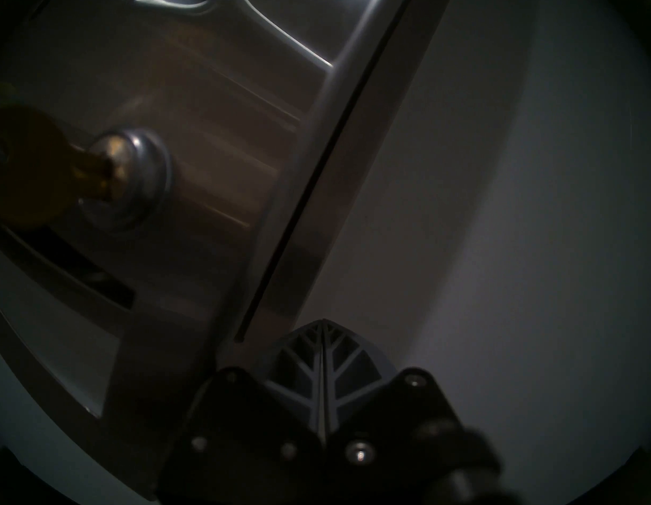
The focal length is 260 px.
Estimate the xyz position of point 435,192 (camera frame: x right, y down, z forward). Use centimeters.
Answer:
(7.1, -3.9, 16.3)

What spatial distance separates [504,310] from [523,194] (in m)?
0.084

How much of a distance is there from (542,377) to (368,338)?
16.3 cm

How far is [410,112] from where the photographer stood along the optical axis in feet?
0.518

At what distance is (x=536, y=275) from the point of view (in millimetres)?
175

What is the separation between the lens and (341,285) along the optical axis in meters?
0.159

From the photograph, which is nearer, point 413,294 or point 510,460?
point 413,294

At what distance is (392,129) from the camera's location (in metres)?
0.157

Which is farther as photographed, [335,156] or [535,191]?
[535,191]

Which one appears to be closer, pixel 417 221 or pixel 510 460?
pixel 417 221

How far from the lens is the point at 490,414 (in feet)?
0.586

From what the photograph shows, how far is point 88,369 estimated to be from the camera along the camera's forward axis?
0.145 m

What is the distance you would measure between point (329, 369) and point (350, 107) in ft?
0.455

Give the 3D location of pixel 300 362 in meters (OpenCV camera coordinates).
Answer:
(-0.009, 0.038, 0.088)

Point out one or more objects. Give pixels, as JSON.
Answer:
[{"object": "brass key", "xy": [29, 165]}, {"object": "round lock", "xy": [138, 177]}]

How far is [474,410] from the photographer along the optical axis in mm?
176

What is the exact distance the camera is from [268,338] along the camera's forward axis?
14.9cm

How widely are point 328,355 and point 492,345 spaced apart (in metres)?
0.146
